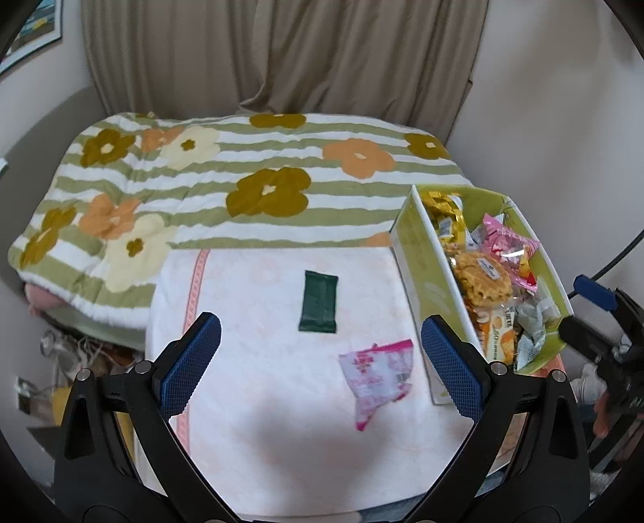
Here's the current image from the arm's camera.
**Which is nearer to us in this shot, the small dark green packet or the striped flower blanket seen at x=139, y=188?**
The small dark green packet.

**How wide do my fingers need to spread to hold the small dark green packet?**
Around 4.7 centimetres.

